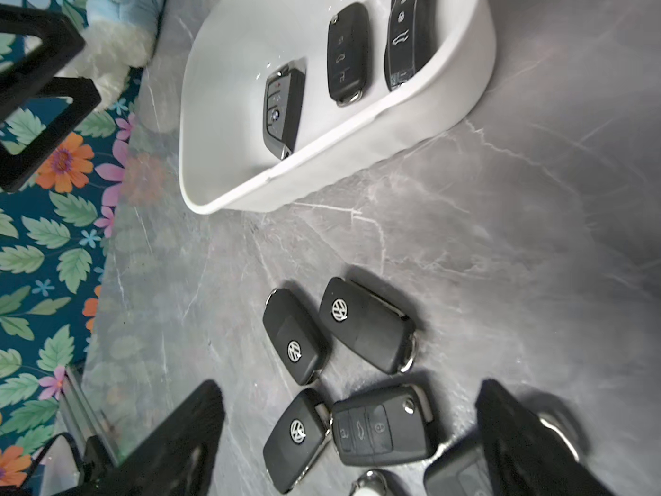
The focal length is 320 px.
TCP to the car key at (364, 321) along tool axis - 3 inches
